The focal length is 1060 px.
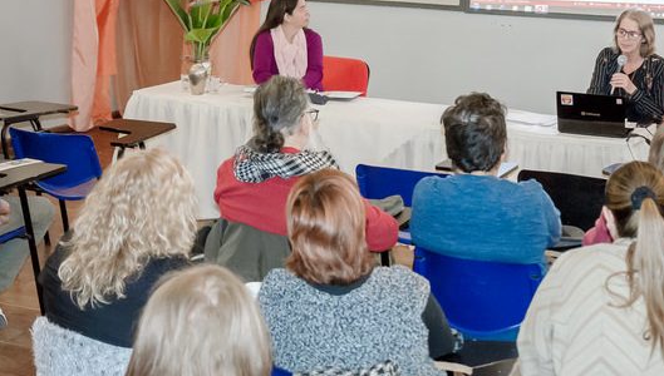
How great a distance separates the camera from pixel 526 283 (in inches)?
125

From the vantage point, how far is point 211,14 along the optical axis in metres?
6.25

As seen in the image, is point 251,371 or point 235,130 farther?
point 235,130

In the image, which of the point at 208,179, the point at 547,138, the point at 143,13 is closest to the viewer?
the point at 547,138

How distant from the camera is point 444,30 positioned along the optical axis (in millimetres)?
7315

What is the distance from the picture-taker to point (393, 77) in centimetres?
758

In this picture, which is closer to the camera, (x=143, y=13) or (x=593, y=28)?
(x=593, y=28)

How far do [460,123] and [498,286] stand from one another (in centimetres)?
53

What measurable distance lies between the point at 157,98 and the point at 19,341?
1879 mm

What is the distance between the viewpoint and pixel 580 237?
3488mm

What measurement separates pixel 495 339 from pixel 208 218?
9.46ft

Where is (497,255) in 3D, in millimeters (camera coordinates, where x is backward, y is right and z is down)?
(-3141, 493, 200)

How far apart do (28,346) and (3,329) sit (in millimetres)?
237

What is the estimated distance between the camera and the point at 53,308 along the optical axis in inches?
102

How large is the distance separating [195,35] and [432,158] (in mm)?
1614

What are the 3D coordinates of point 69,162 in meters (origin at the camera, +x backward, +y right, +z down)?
(-5.08, -1.27, -0.12)

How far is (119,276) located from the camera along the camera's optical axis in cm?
250

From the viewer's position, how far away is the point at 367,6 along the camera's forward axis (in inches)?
297

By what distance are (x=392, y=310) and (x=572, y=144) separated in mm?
2699

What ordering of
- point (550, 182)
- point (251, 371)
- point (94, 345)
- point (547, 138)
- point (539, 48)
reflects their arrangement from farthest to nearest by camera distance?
point (539, 48), point (547, 138), point (550, 182), point (94, 345), point (251, 371)

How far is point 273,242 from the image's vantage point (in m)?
3.51

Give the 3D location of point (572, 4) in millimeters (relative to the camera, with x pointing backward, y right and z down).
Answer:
(-6874, 1563, -1193)

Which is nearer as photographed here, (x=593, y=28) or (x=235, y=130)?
(x=235, y=130)
